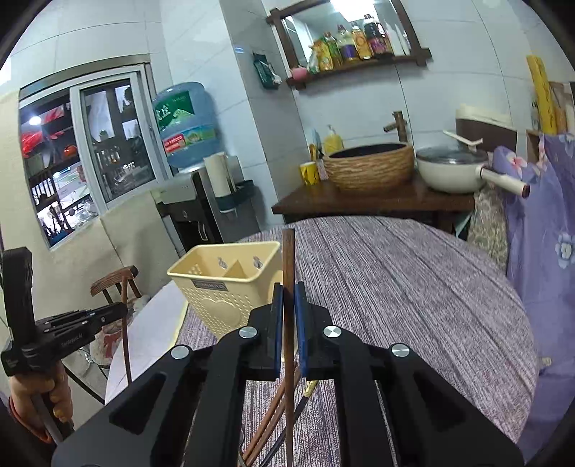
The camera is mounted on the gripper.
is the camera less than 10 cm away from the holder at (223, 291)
no
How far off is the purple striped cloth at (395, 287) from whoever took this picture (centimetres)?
33.2 cm
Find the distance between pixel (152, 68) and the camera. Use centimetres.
81.4 cm
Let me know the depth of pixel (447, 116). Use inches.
28.8 in
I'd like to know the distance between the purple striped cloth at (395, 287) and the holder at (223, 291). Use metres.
0.275 m
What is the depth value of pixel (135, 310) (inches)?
25.0 in
